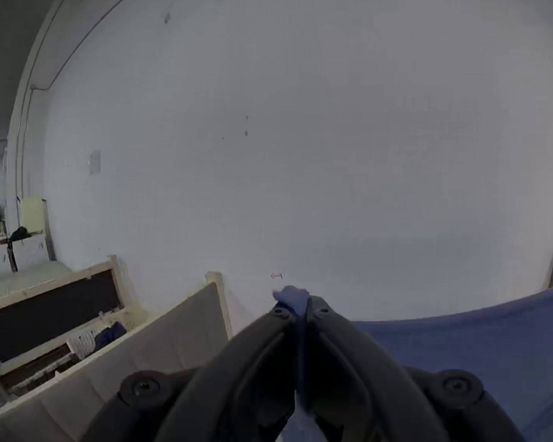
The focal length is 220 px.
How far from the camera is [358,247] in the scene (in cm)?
71.3

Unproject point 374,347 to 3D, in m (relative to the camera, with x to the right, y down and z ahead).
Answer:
(0.033, 0.046, 0.064)

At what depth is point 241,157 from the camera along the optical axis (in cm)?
80.2

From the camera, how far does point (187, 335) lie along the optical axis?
677 mm

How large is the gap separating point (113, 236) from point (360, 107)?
1546mm

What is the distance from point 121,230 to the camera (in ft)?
3.802

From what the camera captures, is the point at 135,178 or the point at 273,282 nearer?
the point at 273,282

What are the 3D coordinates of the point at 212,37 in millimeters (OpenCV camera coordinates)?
(-321, -836, 755)

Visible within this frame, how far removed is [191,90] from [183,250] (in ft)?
2.401

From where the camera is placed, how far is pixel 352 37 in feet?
1.868

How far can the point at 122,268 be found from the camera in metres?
1.223

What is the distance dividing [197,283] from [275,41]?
110.6 centimetres

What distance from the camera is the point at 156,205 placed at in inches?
39.58

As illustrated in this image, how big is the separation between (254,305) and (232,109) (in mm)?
808

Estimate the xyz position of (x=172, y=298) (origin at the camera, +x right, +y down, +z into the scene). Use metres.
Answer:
(-0.569, 0.420, 1.078)

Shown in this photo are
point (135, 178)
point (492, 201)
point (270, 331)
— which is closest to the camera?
point (270, 331)

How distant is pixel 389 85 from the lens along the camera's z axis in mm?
571

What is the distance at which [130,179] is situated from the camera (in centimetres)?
105.9

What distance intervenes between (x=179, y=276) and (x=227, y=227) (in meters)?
0.409

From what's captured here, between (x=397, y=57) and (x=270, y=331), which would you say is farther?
(x=397, y=57)

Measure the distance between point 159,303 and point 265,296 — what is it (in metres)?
0.722

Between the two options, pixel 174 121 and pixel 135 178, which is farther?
pixel 135 178

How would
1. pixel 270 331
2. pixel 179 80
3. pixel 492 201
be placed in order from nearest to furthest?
1. pixel 270 331
2. pixel 492 201
3. pixel 179 80
